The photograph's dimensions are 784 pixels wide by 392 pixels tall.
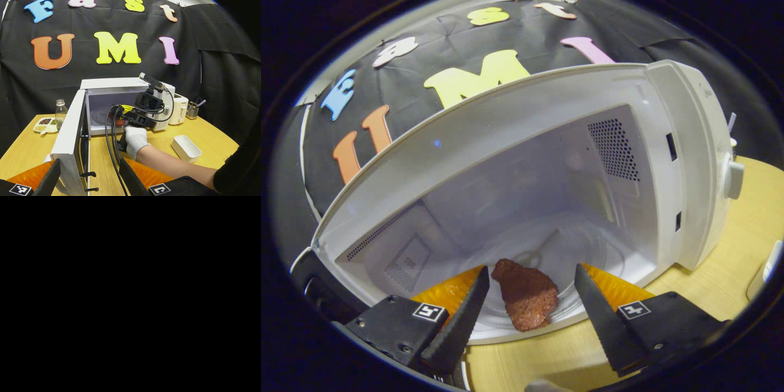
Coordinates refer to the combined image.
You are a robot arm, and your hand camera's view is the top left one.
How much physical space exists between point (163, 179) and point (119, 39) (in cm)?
95.9

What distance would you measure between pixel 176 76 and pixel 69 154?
1.108 meters

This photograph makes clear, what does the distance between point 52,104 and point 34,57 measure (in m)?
0.406

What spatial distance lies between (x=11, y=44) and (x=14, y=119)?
0.643 m

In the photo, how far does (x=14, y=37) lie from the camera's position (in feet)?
1.510

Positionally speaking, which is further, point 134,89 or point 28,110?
point 28,110

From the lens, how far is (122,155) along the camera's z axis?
400mm

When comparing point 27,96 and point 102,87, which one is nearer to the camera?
point 102,87

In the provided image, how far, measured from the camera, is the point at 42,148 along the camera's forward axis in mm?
347

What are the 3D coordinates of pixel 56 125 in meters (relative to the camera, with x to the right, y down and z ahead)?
(-0.253, 0.107, 0.360)

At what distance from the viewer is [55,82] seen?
0.694 m

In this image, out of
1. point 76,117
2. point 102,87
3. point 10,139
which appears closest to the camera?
point 76,117

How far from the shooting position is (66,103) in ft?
2.446

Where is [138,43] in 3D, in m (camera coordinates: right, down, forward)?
(0.099, -0.494, 0.906)

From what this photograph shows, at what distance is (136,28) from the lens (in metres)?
0.873

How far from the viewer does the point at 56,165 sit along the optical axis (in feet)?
0.329

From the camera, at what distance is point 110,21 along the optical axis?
0.775 metres
